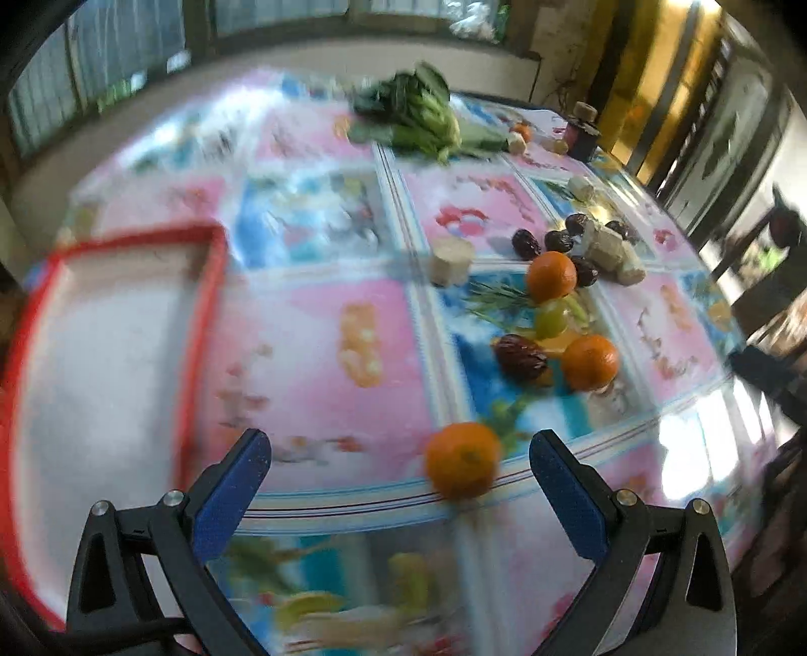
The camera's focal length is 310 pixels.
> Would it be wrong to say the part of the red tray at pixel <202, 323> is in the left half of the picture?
no
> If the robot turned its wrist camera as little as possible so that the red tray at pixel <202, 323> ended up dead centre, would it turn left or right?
left
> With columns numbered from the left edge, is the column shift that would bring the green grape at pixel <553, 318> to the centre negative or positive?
negative
